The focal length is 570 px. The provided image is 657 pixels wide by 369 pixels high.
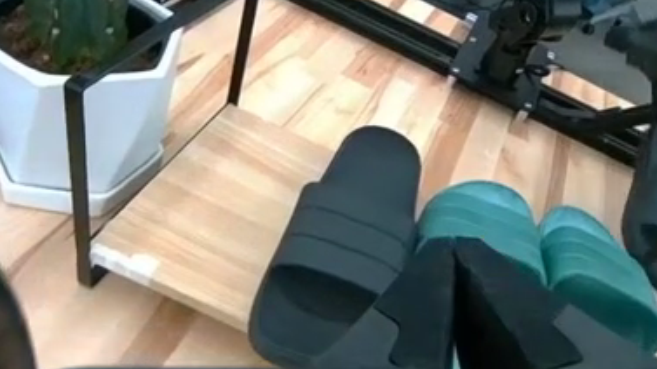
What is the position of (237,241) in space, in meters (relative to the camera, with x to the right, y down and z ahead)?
(-0.066, 0.042, 0.441)

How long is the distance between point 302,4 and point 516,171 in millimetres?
390

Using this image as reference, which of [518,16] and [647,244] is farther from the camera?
[518,16]

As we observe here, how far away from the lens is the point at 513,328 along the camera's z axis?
6.6 centimetres

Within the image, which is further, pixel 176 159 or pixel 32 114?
pixel 176 159

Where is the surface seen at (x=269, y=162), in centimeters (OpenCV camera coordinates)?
(-5.0, -2.0, 50.9)

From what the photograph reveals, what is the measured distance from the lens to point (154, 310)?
43.7cm

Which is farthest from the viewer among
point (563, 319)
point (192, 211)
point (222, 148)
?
point (222, 148)

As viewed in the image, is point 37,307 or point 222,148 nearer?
point 37,307

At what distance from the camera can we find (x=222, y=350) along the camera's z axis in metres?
0.427

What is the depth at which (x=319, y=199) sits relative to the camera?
0.411 meters

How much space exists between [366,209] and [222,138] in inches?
6.68

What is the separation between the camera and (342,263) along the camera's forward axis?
371 mm

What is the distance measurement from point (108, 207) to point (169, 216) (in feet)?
0.202

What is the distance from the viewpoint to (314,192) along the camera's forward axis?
0.415m

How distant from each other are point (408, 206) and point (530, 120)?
0.398m

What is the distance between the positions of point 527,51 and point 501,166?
0.172m

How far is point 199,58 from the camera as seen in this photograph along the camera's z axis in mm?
672

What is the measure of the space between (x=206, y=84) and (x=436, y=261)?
1.925ft

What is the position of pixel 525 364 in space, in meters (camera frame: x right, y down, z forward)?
(0.022, 0.020, 0.061)

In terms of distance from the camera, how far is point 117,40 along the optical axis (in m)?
0.430

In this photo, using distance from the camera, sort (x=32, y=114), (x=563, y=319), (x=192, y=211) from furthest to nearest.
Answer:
(x=192, y=211)
(x=32, y=114)
(x=563, y=319)

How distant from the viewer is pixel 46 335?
40.7 centimetres
